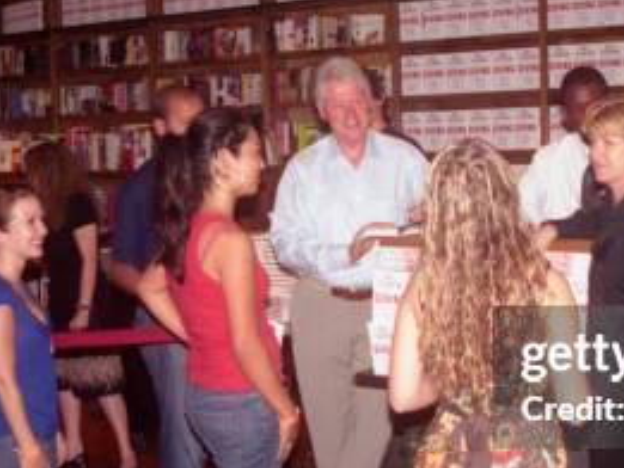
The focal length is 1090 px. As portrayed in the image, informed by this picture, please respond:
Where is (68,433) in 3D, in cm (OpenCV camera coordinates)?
(-115, 94, 520)

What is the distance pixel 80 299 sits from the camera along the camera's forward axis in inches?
201

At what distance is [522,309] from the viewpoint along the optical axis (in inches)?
79.0

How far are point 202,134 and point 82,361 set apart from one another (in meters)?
2.66

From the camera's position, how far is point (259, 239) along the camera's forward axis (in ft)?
18.7

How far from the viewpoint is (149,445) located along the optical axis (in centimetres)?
584

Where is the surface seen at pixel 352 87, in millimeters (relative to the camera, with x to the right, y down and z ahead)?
(143, -513, 3784)

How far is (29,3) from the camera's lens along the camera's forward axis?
353 inches

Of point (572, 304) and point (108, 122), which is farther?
point (108, 122)

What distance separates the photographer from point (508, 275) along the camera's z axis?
2002mm

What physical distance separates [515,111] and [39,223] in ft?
13.9

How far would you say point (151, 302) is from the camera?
3065 mm

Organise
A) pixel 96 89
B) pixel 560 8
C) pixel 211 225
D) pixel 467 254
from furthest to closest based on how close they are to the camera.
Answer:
1. pixel 96 89
2. pixel 560 8
3. pixel 211 225
4. pixel 467 254

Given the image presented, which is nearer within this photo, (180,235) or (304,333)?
(180,235)

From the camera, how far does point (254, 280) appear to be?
2641 mm

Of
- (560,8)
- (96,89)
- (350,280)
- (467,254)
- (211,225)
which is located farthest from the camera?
(96,89)

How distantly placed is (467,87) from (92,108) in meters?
3.34

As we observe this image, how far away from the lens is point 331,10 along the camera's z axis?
288 inches

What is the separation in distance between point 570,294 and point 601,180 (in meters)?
0.78

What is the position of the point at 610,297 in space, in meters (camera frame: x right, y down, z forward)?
(0.74, 0.16, 2.66)

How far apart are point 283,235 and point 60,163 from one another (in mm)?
1687

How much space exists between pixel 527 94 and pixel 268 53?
1928mm

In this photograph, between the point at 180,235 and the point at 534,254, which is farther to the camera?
the point at 180,235
